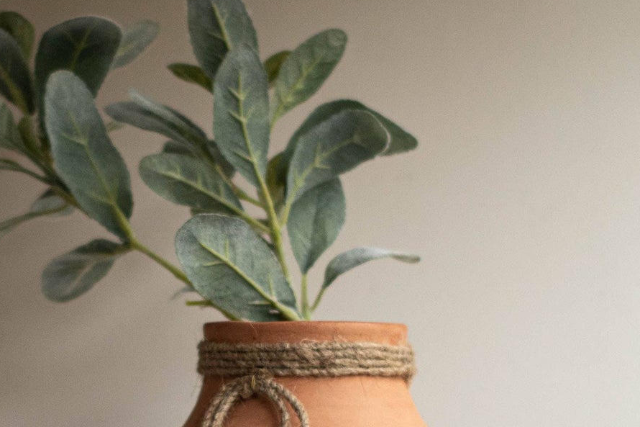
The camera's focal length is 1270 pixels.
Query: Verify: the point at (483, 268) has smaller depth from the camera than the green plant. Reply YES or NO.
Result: NO
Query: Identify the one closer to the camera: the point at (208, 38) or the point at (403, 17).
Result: The point at (208, 38)
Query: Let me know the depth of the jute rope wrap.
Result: 59.3 cm
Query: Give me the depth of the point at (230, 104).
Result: 61.3 cm
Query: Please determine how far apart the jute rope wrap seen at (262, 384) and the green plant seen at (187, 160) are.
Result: 11.9 cm
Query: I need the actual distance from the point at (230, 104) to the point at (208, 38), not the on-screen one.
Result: 4.5 cm
